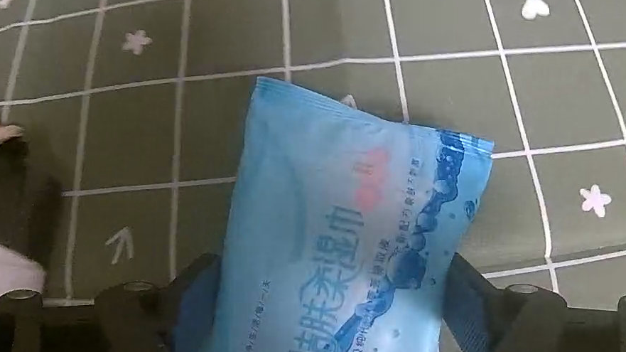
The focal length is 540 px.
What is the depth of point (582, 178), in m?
0.202
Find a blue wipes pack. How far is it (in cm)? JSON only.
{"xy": [352, 212], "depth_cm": 11.7}
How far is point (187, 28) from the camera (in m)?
0.245
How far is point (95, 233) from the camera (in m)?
0.205
